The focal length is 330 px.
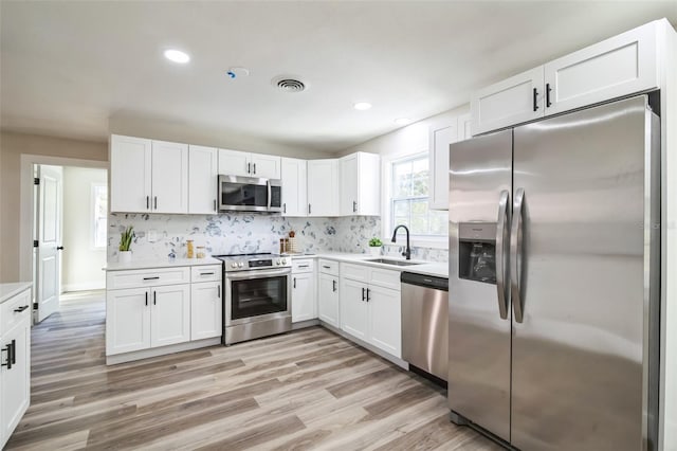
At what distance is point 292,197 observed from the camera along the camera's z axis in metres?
4.43

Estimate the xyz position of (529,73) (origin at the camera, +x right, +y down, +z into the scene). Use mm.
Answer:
(1162, -923, 2010)

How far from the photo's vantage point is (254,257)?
3.87m

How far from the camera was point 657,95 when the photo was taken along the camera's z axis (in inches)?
60.7

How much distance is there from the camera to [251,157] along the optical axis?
4.11 meters

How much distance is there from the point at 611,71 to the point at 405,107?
5.92 ft

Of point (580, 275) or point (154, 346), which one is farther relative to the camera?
point (154, 346)

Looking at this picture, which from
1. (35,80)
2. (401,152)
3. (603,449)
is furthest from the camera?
(401,152)

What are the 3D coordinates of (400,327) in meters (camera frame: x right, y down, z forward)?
(0.55, 0.91, 2.93)

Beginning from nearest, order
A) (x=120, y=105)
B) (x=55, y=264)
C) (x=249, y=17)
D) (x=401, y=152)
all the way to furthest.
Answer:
1. (x=249, y=17)
2. (x=120, y=105)
3. (x=401, y=152)
4. (x=55, y=264)

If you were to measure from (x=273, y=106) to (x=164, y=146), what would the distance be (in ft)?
4.42

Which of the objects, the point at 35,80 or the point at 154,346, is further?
the point at 154,346

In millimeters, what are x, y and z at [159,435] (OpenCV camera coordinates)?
(-1106, 1295, 2037)

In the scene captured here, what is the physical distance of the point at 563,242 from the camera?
162cm

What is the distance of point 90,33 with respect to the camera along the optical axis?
79.3 inches

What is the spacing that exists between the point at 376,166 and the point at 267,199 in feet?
4.76

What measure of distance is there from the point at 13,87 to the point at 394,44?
3.21 metres

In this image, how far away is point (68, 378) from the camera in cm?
280

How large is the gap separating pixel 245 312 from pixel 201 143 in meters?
2.19

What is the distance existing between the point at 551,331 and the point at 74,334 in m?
4.90

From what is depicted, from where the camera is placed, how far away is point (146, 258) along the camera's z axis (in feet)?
12.3

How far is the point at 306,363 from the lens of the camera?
10.1 feet

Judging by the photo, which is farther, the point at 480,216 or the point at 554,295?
the point at 480,216
